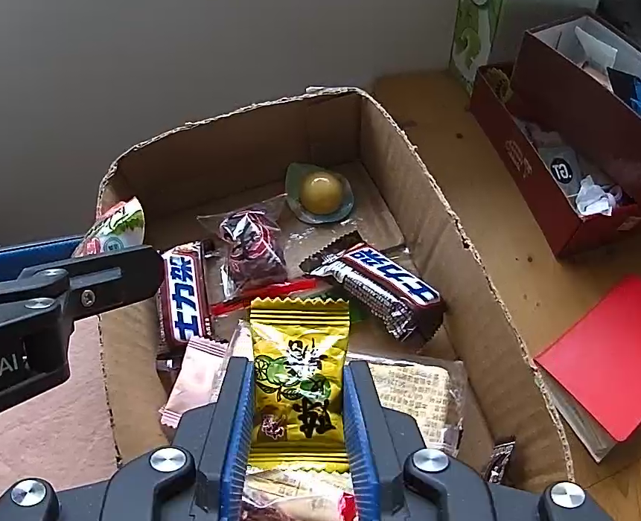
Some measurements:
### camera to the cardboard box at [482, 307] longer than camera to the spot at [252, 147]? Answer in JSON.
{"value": false}

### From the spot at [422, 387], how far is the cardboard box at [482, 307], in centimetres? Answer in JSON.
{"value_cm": 4.6}

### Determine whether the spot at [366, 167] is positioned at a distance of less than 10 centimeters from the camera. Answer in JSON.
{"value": false}

